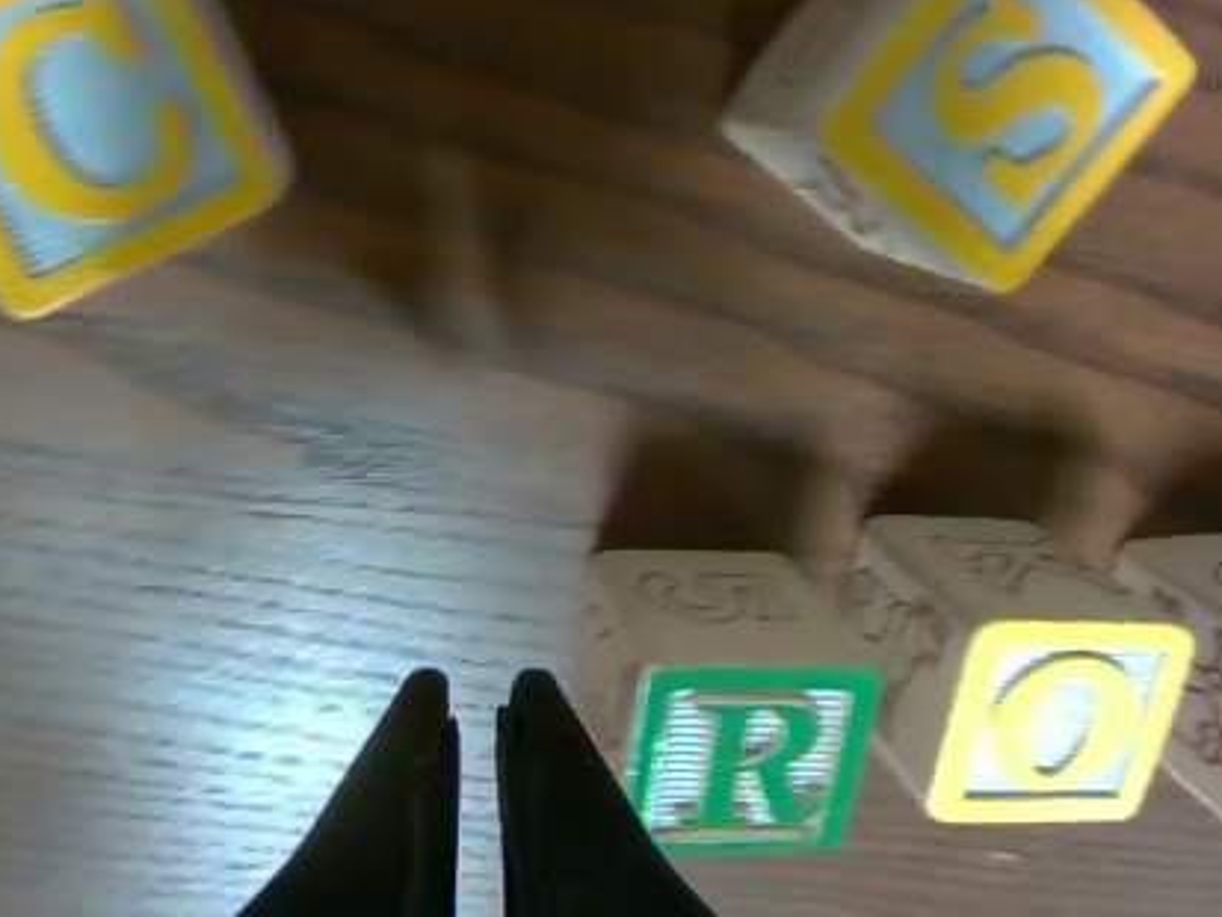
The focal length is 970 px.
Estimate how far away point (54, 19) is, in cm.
8.5
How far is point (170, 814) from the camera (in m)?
0.146
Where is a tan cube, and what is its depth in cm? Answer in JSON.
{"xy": [729, 675], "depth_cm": 11.3}
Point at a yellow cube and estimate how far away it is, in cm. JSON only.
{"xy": [51, 72], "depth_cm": 8.6}
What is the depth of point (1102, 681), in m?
0.118
